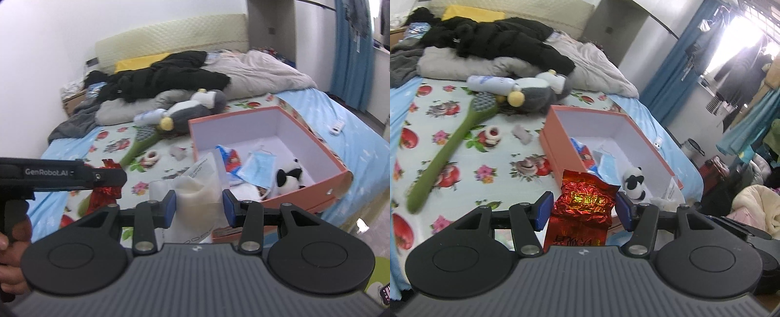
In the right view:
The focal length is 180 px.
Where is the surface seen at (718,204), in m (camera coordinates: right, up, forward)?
(1.280, -0.477, 1.359)

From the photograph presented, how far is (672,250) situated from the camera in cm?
5.4

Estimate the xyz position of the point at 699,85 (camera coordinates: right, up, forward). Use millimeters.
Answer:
(1571, 943, 2019)

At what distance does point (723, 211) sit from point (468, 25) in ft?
7.351

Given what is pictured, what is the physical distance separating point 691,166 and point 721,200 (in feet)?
2.981

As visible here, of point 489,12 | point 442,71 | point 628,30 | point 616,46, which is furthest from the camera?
point 616,46

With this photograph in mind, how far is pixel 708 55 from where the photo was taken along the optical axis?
120.0cm

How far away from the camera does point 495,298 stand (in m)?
0.034

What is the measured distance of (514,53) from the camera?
2.166 feet

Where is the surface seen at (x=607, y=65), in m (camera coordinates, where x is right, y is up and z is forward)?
(0.175, 0.674, 1.273)

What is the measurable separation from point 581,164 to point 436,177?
0.337 m

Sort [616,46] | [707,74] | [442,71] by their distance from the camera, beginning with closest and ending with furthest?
[442,71], [707,74], [616,46]

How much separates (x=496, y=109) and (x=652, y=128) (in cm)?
82.3

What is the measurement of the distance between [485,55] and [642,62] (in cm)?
205.8

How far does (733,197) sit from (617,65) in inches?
77.37

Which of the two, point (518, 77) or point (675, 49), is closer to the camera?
point (518, 77)

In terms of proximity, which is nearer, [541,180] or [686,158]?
[541,180]

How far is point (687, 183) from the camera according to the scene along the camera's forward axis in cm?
76.4

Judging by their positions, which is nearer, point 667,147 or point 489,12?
point 667,147

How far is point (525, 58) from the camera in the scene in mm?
683

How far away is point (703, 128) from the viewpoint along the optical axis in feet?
6.814

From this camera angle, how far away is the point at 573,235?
0.140 m

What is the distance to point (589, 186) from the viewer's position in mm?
158
